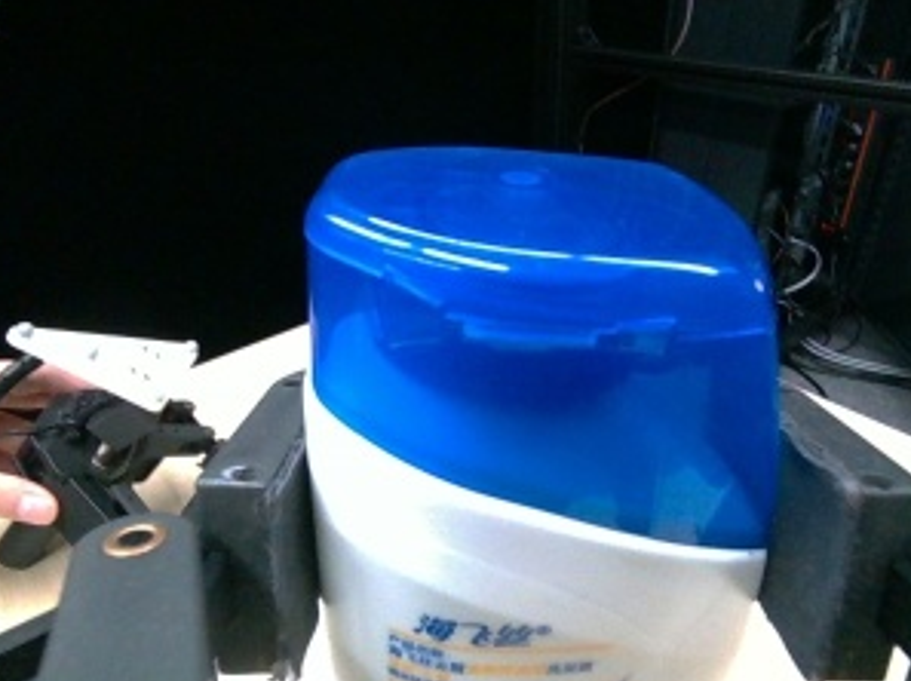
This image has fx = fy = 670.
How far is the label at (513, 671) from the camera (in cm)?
7.6
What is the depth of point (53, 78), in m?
0.763
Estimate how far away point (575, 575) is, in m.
0.069
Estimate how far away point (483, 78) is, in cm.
121.8
